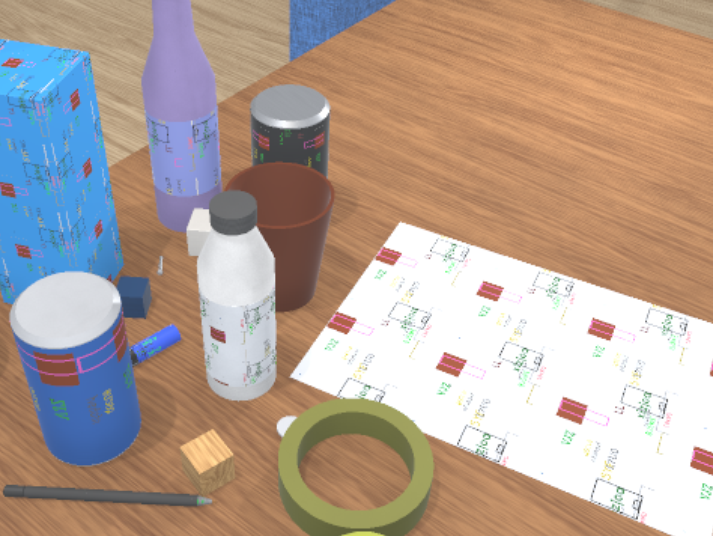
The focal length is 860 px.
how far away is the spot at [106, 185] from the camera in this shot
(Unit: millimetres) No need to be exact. 655 mm.
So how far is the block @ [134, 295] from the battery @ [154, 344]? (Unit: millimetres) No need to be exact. 47 mm.
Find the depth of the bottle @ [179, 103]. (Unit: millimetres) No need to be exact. 669 mm.
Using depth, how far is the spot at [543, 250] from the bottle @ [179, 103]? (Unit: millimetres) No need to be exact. 339 mm.
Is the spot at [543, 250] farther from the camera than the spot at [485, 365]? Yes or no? Yes.
